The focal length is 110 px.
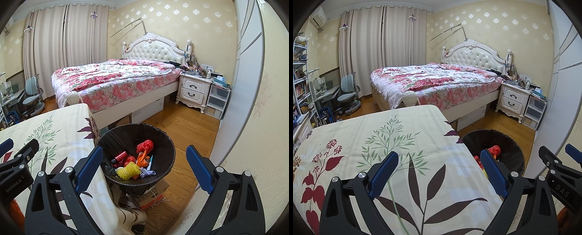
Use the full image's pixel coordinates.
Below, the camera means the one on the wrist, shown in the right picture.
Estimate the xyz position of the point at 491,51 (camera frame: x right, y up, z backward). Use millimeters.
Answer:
(1081, 1413, -1727)

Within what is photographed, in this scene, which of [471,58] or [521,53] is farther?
[471,58]

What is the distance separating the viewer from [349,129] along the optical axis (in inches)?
12.97

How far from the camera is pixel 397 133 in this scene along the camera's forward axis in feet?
1.06

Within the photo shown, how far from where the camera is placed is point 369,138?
0.29 meters

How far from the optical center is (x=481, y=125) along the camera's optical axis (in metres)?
1.47

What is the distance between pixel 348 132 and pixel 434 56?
344.1 cm

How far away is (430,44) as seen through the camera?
287.4cm

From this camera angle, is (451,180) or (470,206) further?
(451,180)

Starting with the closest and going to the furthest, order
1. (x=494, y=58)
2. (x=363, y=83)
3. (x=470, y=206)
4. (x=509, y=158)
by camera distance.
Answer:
(x=470, y=206) → (x=509, y=158) → (x=494, y=58) → (x=363, y=83)

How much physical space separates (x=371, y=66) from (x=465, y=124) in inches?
100.56

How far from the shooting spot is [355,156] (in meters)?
0.23

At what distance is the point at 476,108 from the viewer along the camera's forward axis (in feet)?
4.39

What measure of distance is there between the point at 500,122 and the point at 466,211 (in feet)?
5.48

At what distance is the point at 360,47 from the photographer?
1698 mm

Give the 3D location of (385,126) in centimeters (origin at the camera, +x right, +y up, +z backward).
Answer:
(-18.2, -1.8, -35.0)

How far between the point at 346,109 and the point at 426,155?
246.7 centimetres
